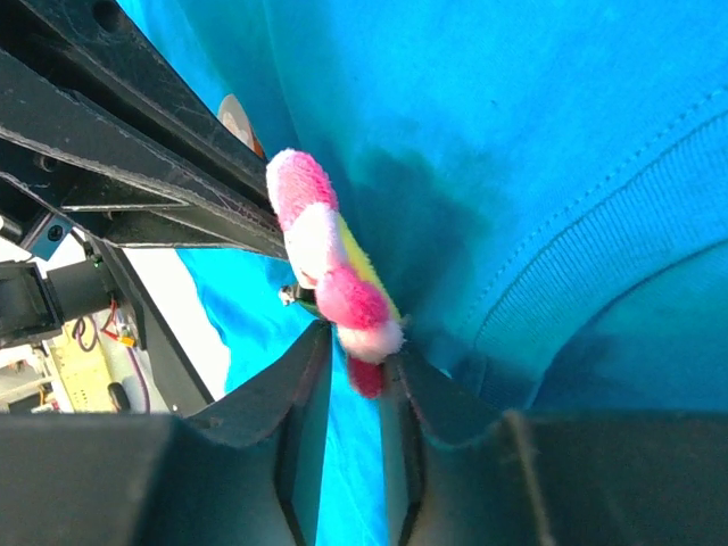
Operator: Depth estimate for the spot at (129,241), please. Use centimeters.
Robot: The depth is 17.2 cm.
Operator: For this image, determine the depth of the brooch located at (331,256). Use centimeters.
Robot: About 11.2 cm.
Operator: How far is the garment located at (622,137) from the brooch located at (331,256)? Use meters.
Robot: About 0.062 m, straight-line.
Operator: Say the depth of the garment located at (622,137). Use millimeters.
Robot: Approximately 86 mm.
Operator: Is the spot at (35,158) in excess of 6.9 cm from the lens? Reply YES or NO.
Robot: YES
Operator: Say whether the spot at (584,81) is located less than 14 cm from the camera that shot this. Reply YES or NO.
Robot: YES
